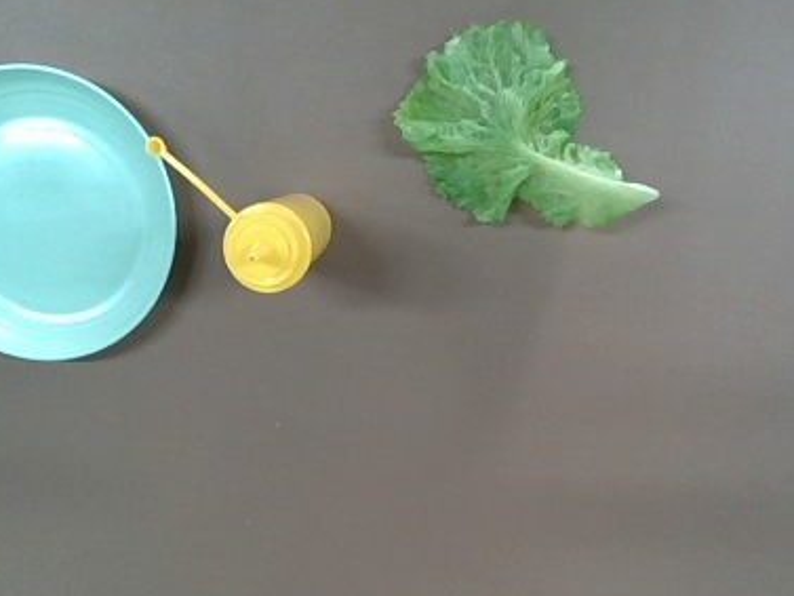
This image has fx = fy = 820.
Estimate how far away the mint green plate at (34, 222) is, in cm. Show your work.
True size: about 19.8 cm
Opposite edges: (33, 66), (33, 359)
Size in pixels = 359 - 66 = 293 px
Depth = focal length * true size / size in pixels = 820 * 19.8 / 293 = 55.4 cm
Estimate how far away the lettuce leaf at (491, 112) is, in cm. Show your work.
True size: about 14.3 cm
Opposite edges: (445, 46), (571, 225)
Size in pixels = sqrt((571 - 445)^2 + (225 - 46)^2) = 219 px
Depth = focal length * true size / size in pixels = 820 * 14.3 / 219 = 53.5 cm
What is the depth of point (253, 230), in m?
0.42
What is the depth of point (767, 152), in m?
0.54
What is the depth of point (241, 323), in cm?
58.9
